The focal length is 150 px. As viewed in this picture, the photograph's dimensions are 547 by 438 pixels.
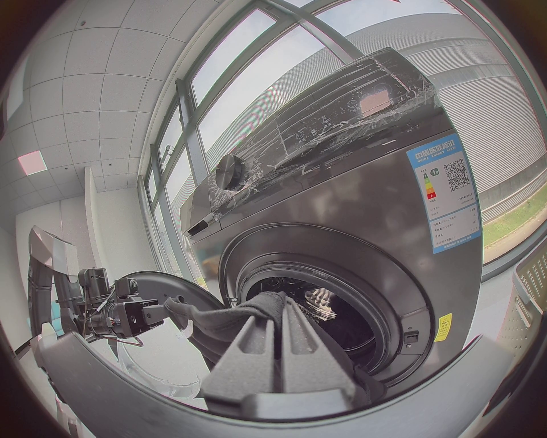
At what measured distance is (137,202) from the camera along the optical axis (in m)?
2.632

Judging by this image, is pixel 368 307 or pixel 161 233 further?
pixel 161 233

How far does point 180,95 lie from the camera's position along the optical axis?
127.6cm

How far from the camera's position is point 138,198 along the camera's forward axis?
267.1 cm

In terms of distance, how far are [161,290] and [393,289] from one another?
46.0 cm

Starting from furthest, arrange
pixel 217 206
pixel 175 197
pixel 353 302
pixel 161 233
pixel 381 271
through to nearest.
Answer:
pixel 161 233, pixel 175 197, pixel 217 206, pixel 353 302, pixel 381 271

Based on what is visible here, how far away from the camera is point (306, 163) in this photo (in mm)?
162

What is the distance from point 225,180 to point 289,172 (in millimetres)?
109

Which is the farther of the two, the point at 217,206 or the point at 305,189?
the point at 217,206

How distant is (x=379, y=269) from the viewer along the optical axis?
0.480 feet

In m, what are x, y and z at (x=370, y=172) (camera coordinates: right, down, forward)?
(0.098, -0.047, 0.131)

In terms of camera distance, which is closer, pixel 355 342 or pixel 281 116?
pixel 281 116

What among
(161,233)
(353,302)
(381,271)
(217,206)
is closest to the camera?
(381,271)

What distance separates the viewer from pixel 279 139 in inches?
7.03

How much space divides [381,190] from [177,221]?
8.486ft

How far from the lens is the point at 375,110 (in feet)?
0.349

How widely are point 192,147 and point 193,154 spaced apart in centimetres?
8.7

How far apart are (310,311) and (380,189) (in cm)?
60.1

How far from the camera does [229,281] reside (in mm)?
331

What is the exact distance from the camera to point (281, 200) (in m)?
0.196

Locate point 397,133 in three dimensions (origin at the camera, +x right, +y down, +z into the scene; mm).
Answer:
(120, -83, 105)

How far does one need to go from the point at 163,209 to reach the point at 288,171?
2740 millimetres

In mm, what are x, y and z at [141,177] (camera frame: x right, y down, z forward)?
(-3087, -972, 2660)
